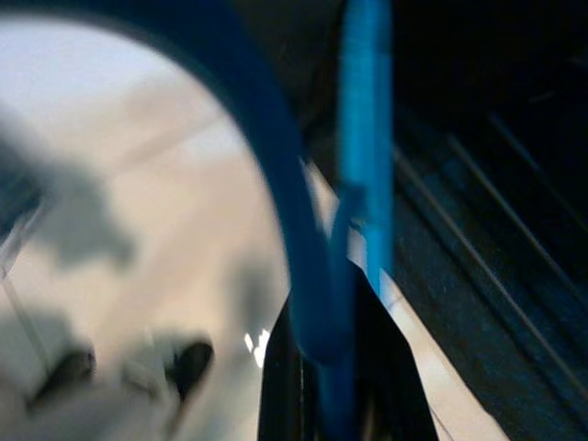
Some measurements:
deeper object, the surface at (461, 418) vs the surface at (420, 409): The surface at (461, 418)
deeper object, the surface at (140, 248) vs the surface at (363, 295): The surface at (140, 248)
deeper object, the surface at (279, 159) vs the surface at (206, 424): The surface at (206, 424)
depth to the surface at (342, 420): 2.5 inches
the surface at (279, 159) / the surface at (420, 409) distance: 1.9 inches
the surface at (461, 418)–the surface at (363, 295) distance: 30.2 inches
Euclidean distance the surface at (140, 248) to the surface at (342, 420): 27.7 inches
